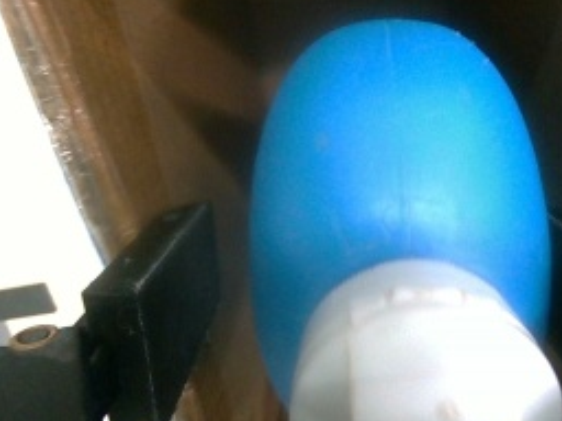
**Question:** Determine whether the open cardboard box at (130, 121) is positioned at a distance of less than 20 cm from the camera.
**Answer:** Yes

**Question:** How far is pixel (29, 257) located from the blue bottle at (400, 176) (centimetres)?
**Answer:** 29.4 cm

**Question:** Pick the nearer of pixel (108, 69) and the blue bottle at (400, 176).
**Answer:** The blue bottle at (400, 176)

